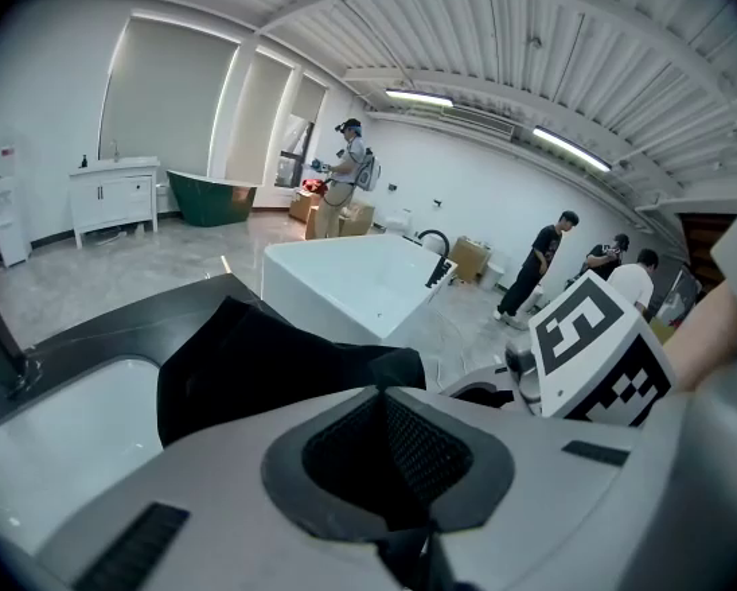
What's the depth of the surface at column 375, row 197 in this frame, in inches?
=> I'd estimate 184.7 in.
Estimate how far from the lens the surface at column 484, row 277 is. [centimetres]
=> Roughly 347.4 cm.
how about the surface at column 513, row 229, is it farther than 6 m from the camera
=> no
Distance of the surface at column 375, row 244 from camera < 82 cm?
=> no
